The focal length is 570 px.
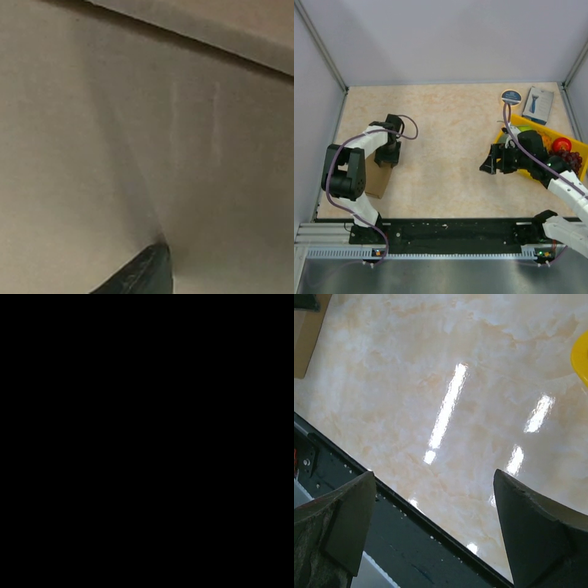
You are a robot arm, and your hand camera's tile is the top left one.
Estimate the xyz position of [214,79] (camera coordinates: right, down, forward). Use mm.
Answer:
(12, -12, 101)

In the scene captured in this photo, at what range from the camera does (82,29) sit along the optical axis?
107 millimetres

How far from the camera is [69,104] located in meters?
0.121

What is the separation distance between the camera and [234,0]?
0.102 metres

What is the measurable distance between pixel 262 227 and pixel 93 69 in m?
0.048

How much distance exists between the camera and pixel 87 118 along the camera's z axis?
12.1 cm

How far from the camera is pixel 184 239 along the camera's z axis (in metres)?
0.135

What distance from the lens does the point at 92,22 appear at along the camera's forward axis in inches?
4.11

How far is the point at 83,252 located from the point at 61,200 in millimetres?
20

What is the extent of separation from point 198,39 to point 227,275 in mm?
64

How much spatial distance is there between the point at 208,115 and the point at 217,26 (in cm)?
1.8

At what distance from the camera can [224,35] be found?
9.5 cm

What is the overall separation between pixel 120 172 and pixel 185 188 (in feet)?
0.050

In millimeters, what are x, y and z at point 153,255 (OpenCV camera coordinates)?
(2, 25, 130)

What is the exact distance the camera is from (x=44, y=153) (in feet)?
0.441

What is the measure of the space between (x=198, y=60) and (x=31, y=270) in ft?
0.323

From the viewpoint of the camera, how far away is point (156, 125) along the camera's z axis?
0.114 m

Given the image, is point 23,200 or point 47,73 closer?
point 47,73

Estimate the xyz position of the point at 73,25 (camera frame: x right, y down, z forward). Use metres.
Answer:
(-0.013, -0.021, 0.107)

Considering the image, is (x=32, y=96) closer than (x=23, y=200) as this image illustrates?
Yes
